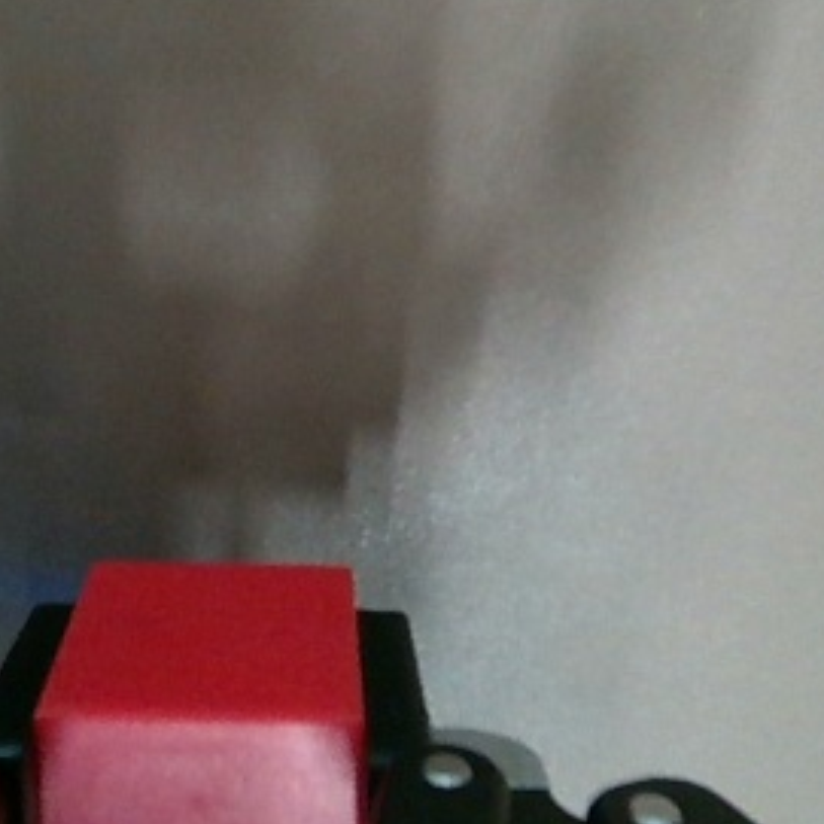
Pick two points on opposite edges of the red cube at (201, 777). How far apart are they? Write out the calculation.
Physical size ≈ 3.1 cm
Edges: (35, 774), (364, 780)
Apparent size = √((364 - 35)² + (780 - 774)²) = 329 px
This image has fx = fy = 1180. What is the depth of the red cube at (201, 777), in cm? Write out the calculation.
Distance = focal length · physical size / apparent size = 1180 · 3.1 / 329 = 11.1 cm
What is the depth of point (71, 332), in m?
0.18
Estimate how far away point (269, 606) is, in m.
0.13
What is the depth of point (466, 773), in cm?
11.6
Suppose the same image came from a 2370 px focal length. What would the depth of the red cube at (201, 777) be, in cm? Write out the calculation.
Distance = focal length · physical size / apparent size = 2370 · 3.1 / 329 = 22.3 cm
